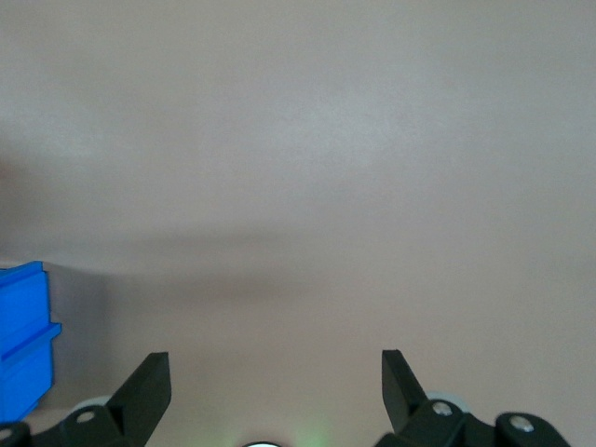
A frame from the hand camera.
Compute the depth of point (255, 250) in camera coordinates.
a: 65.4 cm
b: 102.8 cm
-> a
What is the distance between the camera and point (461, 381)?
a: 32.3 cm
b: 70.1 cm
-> b
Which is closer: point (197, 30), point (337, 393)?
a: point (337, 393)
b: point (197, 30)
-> b
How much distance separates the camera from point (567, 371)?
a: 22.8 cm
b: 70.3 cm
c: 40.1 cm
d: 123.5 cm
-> b
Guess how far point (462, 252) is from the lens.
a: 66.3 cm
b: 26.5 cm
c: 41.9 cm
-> a
